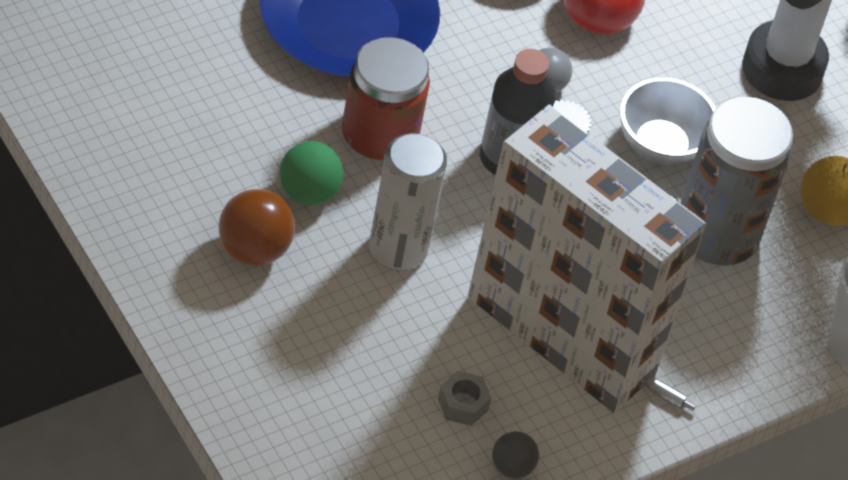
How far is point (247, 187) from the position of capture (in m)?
2.715

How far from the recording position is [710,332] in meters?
2.683

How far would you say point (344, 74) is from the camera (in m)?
2.779

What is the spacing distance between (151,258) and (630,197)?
0.445 metres

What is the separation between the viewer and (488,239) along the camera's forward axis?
259.7cm

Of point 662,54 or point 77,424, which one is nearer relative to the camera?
point 662,54

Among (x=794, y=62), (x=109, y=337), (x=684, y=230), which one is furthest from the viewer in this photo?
(x=109, y=337)

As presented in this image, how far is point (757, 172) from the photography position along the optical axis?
2.623 m

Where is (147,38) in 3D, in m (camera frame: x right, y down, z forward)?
(-0.255, -0.186, 2.805)

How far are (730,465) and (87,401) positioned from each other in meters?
0.793

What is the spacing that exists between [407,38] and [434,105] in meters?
0.076

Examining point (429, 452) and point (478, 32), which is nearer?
point (429, 452)

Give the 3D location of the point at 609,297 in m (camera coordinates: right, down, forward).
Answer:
(0.154, 0.048, 2.522)

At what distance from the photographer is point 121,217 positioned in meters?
2.677

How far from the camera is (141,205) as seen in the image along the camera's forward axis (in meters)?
2.688

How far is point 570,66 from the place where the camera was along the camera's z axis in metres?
2.805

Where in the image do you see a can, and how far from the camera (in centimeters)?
(407, 201), 259.8 centimeters

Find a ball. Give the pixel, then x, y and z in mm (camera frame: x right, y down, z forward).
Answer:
[311, 173], at (-99, -58, 2669)

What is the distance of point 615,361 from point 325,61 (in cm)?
43.3
